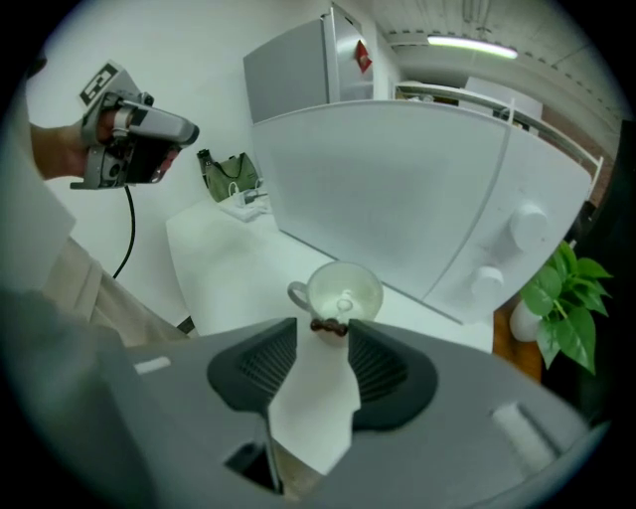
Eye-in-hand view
<question>Which is further off, pixel (414, 252) or the spot seen at (344, 302)?</question>
<answer>pixel (414, 252)</answer>
<question>Could you figure out which of pixel (342, 131) and pixel (236, 214) is farther away?</question>
<answer>pixel (236, 214)</answer>
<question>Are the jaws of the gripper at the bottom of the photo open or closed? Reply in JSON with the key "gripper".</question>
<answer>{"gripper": "open"}</answer>
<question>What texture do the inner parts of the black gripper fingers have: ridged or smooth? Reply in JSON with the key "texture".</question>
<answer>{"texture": "ridged"}</answer>
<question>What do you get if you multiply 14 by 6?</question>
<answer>Multiplying 14 by 6 gives 84.</answer>
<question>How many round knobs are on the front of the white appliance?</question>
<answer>There are two round knobs on the white appliance.</answer>
<question>Depth to pixel (286, 309), please. Give it in centimetres.</question>
<answer>about 23.4 centimeters</answer>
